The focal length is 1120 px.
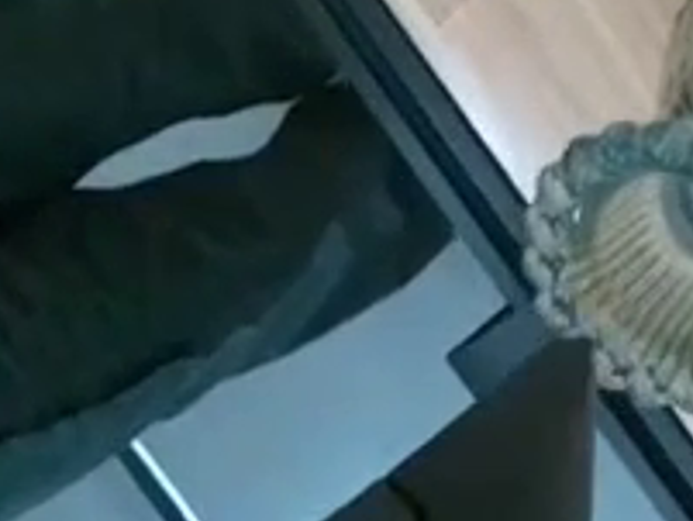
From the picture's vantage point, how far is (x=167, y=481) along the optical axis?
1975mm

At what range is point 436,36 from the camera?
0.244 meters

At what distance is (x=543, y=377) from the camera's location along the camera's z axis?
0.093 meters

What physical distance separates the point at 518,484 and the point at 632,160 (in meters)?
0.066

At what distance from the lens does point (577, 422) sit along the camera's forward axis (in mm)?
88

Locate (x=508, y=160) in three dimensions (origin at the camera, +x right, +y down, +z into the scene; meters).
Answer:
(0.036, -0.022, 0.244)

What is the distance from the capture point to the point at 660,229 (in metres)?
0.131

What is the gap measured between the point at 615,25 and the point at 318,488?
1.587m

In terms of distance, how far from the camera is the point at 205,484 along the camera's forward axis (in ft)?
6.303

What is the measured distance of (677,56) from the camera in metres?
0.198

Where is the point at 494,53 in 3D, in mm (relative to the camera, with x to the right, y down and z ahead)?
(32, -44, 236)

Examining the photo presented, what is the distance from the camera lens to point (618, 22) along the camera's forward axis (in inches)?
8.47

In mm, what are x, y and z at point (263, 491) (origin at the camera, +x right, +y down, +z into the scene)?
(-115, 356, 1837)

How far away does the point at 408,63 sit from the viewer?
24.8 centimetres
